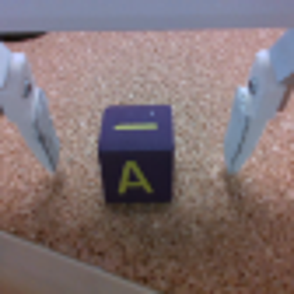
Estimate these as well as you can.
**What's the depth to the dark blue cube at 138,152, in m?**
Roughly 0.162m.

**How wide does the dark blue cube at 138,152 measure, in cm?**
Somewhere near 3.2cm.

